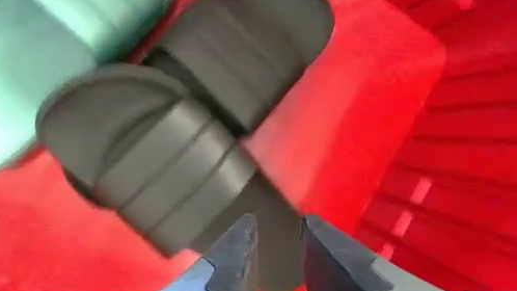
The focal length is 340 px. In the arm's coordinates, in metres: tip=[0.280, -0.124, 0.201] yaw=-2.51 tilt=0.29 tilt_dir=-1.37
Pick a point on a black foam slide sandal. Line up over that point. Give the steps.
Black foam slide sandal: pixel (162, 150)
Spot straight below the gripper: (242, 178)
Gap right in the picture ≈ -0.053 m
Gap up in the picture ≈ 0.020 m
Picture right, in the arm's axes = (cos(yaw), sin(yaw)) = (cos(-2.51), sin(-2.51)) = (-0.807, -0.590)
Picture up, in the arm's axes = (-sin(yaw), cos(yaw)) = (0.590, -0.807)
Move = gap right × picture right + gap up × picture up = -0.053 × (-0.807, -0.590) + 0.020 × (0.590, -0.807) = (0.055, 0.015) m
New position = tip + move = (0.280, -0.124) + (0.055, 0.015) = (0.335, -0.109) m
Distance to move = √(0.055² + 0.015²) = 0.057 m
Lined up before the move (within 0.02 m)? 0.057 ≥ 0.02, so no
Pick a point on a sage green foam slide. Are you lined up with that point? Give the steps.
Sage green foam slide: pixel (27, 55)
Spot straight below the gripper: (242, 178)
Gap right in the picture ≈ -0.155 m
Gap up in the picture ≈ 0.089 m
Picture right, in the arm's axes = (cos(yaw), sin(yaw)) = (cos(-2.51), sin(-2.51)) = (-0.807, -0.590)
Picture up, in the arm's axes = (-sin(yaw), cos(yaw)) = (0.590, -0.807)
Move = gap right × picture right + gap up × picture up = -0.155 × (-0.807, -0.590) + 0.089 × (0.590, -0.807) = (0.178, 0.020) m
New position = tip + move = (0.280, -0.124) + (0.178, 0.020) = (0.458, -0.104) m
Distance to move = √(0.178² + 0.020²) = 0.179 m
Lined up (within 0.02 m)? 0.179 ≥ 0.02, so no
